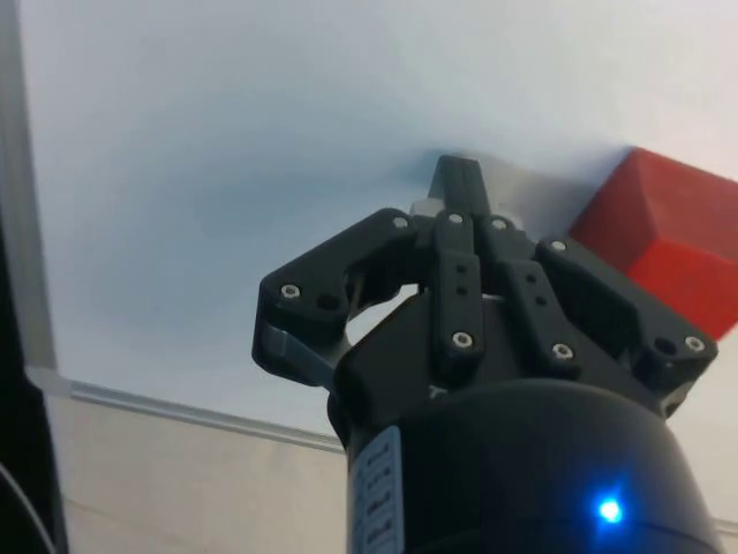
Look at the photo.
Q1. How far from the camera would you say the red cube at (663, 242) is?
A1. ~21.3 centimetres

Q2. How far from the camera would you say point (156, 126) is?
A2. ~27.6 centimetres

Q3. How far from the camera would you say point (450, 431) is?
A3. ~11.2 centimetres

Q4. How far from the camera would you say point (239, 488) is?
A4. ~49.3 centimetres

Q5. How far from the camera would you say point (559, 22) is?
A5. ~23.4 centimetres

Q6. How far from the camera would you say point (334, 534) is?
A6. ~53.4 centimetres

